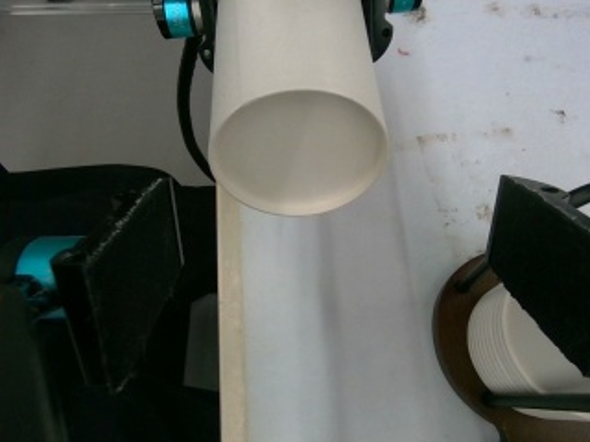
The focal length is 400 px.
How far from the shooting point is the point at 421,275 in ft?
0.86

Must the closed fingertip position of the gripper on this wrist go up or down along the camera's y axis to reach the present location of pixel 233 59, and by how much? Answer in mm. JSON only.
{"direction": "up", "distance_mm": 54}

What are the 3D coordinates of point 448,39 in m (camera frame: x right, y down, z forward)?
(0.137, -0.162, 0.352)

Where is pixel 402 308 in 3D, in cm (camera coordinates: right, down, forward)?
(6.9, 5.6, 25.3)

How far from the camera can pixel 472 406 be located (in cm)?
22.1

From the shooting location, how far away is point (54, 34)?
126.5 centimetres

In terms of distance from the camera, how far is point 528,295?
3.58 inches

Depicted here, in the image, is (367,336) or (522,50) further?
(522,50)

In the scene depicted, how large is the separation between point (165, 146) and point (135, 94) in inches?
8.26

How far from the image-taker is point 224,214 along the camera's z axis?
287 mm

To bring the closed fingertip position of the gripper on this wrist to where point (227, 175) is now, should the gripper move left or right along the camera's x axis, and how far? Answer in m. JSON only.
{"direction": "left", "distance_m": 0.032}

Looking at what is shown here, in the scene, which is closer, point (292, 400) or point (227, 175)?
point (227, 175)

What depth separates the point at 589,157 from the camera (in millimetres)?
296

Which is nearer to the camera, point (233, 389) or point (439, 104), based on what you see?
point (233, 389)

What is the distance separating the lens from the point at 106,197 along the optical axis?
441 millimetres

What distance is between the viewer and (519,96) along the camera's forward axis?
0.32 metres

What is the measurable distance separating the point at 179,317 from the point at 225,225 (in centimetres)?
21.3

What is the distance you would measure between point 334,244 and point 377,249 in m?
0.03

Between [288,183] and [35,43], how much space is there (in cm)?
147.8

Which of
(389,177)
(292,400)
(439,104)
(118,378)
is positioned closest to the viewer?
(118,378)

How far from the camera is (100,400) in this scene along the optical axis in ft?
1.10

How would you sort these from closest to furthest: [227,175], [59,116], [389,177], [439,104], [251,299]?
[227,175] < [251,299] < [389,177] < [439,104] < [59,116]

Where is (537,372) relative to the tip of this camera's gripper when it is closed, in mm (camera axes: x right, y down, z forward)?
(95, 60, 60)

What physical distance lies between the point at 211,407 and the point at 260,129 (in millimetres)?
318

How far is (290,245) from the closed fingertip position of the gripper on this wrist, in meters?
0.16

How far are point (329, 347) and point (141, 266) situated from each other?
0.18 m

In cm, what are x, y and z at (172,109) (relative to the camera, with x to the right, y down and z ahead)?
(-34.0, -31.1, 111.9)
